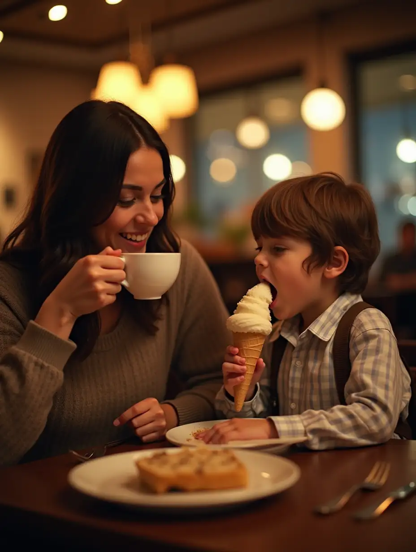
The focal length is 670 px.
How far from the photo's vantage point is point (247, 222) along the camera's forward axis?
7129 millimetres

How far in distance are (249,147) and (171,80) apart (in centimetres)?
413

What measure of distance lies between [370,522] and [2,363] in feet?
2.55

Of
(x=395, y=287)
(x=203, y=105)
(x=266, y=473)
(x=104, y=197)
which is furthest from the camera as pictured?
(x=203, y=105)

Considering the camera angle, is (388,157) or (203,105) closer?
(388,157)

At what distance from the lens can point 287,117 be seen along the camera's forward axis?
8.03m

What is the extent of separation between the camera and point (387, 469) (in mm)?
1117

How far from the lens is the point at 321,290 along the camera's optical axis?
1.66 meters

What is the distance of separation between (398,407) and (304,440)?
0.81 feet

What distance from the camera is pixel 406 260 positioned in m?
6.43

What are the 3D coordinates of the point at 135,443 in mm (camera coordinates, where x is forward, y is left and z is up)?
(1411, 153, -352)

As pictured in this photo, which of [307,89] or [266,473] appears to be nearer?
[266,473]

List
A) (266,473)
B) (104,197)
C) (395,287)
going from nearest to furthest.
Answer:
(266,473) → (104,197) → (395,287)

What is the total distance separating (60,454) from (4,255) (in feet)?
1.72

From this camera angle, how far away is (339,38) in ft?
22.6

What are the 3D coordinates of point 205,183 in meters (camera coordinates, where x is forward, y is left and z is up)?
(8.87, 0.03, 1.23)

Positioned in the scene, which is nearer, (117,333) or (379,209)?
(117,333)

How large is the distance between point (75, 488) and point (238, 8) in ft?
21.2

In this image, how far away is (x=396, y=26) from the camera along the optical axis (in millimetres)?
6477

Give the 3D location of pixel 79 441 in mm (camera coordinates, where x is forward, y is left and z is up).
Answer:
(1623, 311, -399)

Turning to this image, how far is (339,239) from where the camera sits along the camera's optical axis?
1.65m

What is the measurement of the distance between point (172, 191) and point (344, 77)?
219 inches

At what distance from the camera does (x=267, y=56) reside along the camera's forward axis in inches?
296
